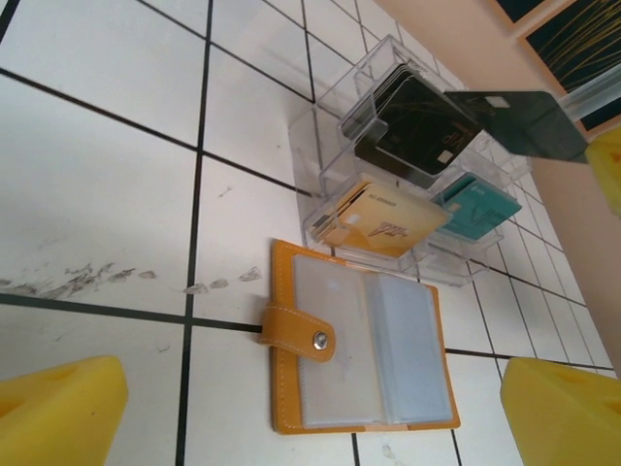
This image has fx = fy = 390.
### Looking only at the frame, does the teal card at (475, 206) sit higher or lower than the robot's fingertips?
higher

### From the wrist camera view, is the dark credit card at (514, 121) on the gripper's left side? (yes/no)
no

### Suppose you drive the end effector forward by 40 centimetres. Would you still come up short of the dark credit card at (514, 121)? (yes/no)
no

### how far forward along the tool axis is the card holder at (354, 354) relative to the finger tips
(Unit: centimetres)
10.0 centimetres

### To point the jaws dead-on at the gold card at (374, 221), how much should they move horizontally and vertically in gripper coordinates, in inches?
1.6 inches right and 1.3 inches down

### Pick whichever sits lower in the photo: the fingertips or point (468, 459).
point (468, 459)

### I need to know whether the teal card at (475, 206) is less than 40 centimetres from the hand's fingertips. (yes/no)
yes

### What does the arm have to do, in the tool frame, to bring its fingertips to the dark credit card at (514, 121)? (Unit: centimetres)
12.7 centimetres right, 3.0 centimetres up and 17.8 centimetres forward

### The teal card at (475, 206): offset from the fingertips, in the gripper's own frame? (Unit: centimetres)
13.1 centimetres right, 4.3 centimetres down and 21.7 centimetres forward

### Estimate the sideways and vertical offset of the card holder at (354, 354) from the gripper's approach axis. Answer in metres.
0.025 metres right and 0.089 metres down

